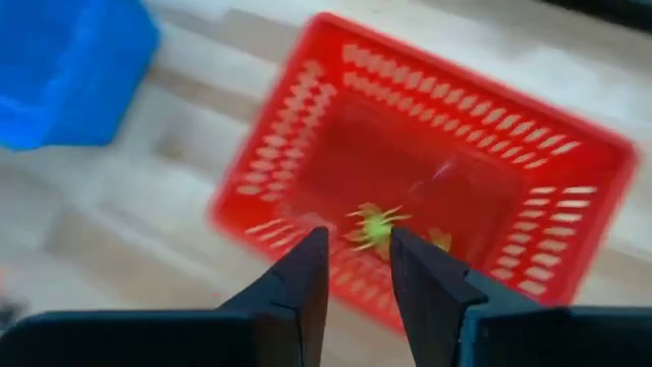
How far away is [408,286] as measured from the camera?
0.286 feet

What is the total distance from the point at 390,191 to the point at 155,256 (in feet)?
0.513

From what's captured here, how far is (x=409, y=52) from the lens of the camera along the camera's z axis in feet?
0.499

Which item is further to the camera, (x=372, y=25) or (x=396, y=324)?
(x=372, y=25)

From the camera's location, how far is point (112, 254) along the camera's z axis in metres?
0.217

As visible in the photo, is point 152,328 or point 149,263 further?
point 149,263

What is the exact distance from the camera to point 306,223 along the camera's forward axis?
0.203 m

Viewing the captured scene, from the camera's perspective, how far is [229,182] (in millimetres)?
152

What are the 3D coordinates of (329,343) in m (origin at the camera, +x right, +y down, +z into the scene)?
(-0.002, 0.093, 0.195)

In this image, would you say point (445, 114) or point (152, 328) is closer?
point (152, 328)

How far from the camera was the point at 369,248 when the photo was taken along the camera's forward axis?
7.76 inches

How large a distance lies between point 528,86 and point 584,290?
4.76 inches

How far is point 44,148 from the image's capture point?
0.231 metres

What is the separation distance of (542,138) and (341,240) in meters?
0.117

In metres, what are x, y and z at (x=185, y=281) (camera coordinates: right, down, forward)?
(-0.093, 0.061, 0.209)

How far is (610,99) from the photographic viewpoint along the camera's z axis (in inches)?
7.55

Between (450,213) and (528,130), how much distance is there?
0.061m

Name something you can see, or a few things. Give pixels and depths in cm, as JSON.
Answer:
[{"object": "green spider", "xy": [376, 226], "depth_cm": 19.7}]
